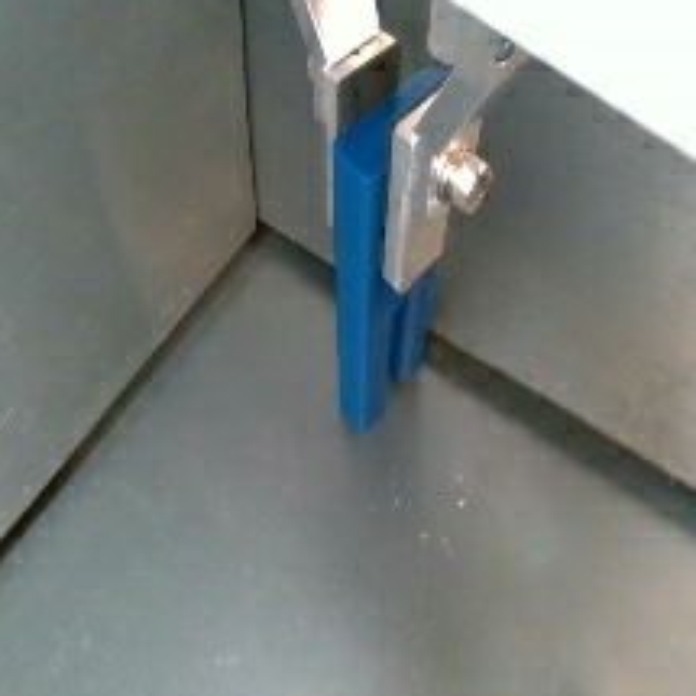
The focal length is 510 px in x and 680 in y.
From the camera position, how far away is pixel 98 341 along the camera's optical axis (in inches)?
8.03

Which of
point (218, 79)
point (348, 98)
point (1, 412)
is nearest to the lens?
point (348, 98)

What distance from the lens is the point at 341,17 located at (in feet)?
0.412

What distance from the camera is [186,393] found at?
21.6cm

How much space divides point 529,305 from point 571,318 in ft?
0.051

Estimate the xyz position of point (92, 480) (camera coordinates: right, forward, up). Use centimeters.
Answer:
(-10.1, 20.0, -3.9)

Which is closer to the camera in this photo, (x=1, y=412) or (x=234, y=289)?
(x=1, y=412)

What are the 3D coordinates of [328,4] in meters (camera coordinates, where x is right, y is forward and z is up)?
(-0.005, 0.123, 0.063)

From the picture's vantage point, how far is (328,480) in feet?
0.639

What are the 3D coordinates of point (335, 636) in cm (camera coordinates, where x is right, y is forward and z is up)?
(-0.4, 16.9, -7.2)

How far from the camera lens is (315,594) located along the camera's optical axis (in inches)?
6.93

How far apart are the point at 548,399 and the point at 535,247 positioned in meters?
0.044

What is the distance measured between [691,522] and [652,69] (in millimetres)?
161

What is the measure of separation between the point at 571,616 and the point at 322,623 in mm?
83

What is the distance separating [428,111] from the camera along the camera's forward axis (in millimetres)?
110

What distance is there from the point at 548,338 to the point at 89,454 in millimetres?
185

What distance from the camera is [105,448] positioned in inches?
8.12

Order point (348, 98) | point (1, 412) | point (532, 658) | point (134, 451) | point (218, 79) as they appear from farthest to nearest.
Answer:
point (218, 79)
point (134, 451)
point (1, 412)
point (532, 658)
point (348, 98)

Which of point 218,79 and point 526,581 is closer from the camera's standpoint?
point 526,581

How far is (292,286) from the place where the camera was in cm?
24.0

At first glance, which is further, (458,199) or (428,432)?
(428,432)

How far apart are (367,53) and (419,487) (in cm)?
11.6

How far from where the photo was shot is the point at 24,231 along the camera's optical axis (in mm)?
190
